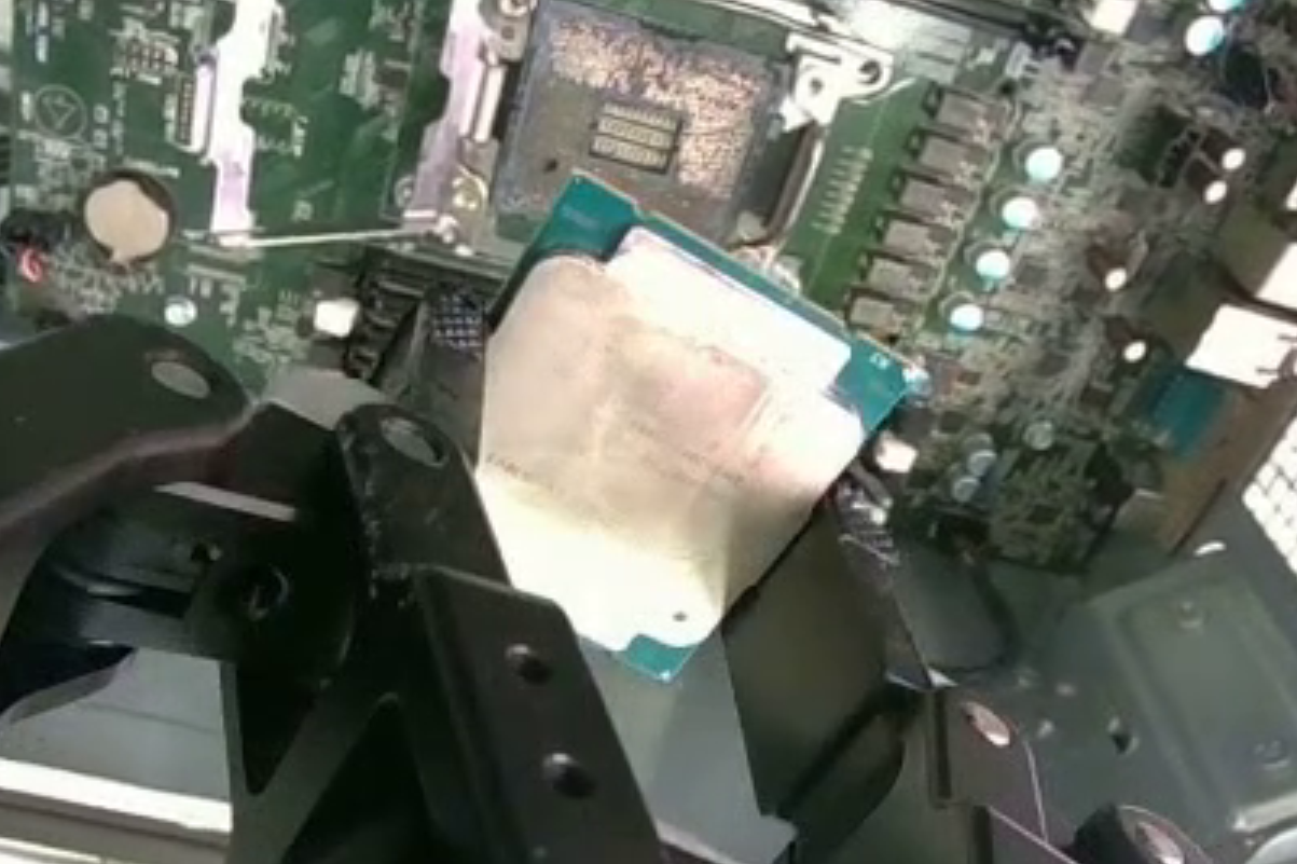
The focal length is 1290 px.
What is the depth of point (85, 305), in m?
0.328
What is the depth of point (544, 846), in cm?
7.1
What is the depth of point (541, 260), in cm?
13.3
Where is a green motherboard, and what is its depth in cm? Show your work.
Pixel: (959, 40)
Edges: (14, 163), (1282, 163)
Apparent size = 1282 − 14 = 1268 px
Physical size ≈ 30.0 cm
Distance from the camera = focal length × physical size / apparent size = 1290 × 30.0 / 1268 = 30.5 cm
